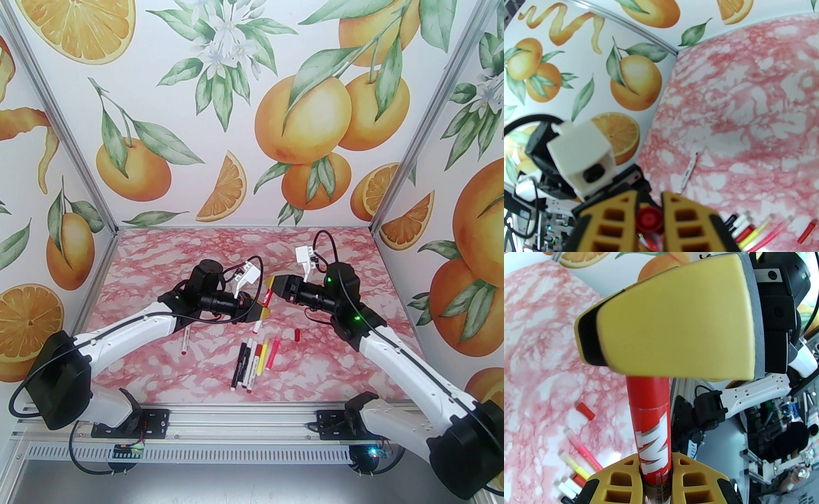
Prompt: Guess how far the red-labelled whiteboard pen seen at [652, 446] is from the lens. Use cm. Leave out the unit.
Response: 6.1

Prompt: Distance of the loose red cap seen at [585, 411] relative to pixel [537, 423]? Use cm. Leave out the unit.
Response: 10.1

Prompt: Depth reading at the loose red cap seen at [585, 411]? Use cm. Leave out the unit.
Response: 29.0

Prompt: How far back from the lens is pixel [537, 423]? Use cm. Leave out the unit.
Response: 21.9

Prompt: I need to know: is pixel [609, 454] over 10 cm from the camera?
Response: Yep

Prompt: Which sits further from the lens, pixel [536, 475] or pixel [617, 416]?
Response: pixel [617, 416]

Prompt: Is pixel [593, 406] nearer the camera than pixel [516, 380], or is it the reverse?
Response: pixel [516, 380]

